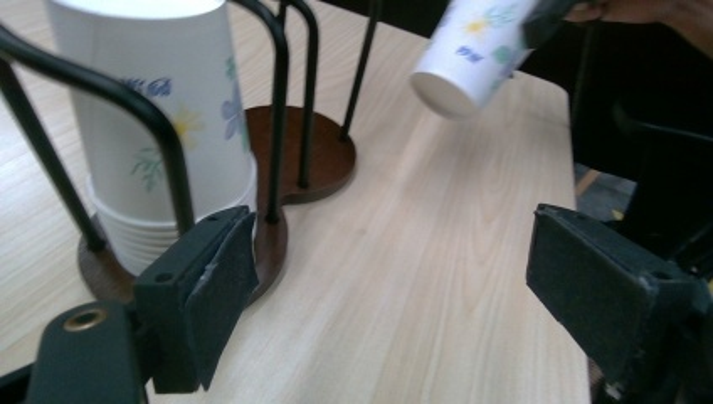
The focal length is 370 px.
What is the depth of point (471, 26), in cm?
22.5
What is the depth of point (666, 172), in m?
0.374
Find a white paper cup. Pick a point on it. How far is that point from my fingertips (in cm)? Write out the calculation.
Where the fingertips would meet: pixel (387, 226), depth ≈ 11.4 cm
White paper cup: pixel (476, 51), depth ≈ 22.3 cm
Forward = object depth - fingertip depth = 22.3 - 11.4 = 10.9 cm
Right of the fingertips ≈ 6.4 cm
Down from the fingertips ≈ -10.0 cm
Straight-line distance = √(forward² + right² + down²) = √(10.9² + 6.4² + (-10.0)²) = 16.1 cm
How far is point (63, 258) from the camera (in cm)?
19.1
